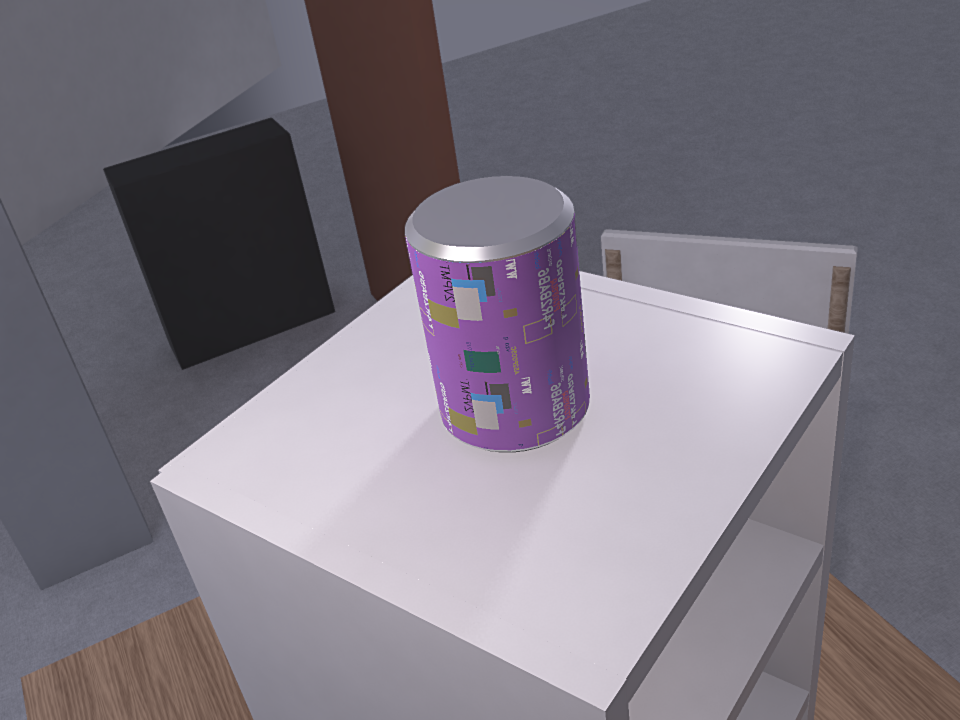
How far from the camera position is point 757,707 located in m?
0.64

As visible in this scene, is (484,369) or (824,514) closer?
(484,369)

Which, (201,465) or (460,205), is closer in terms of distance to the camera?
(460,205)

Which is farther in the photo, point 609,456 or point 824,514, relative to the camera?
point 824,514

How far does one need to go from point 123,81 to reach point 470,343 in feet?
14.82

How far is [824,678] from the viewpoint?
984 millimetres

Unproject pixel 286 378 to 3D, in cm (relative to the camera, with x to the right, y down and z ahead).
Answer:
(-10.5, 1.0, 53.5)

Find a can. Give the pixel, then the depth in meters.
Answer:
[502, 310], 0.411 meters

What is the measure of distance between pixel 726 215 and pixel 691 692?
3134 mm

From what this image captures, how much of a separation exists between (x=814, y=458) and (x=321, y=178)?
384.3 centimetres

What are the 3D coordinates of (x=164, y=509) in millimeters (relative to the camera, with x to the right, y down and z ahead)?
(-156, 74, 487)

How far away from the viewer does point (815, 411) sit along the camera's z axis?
1.561ft

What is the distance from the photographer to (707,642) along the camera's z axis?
1.721 ft

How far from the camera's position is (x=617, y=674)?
1.161 feet

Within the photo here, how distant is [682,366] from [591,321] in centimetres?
6.5

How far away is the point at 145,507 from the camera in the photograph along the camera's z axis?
2588mm

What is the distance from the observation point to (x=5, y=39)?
384.9cm

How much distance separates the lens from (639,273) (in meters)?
1.73
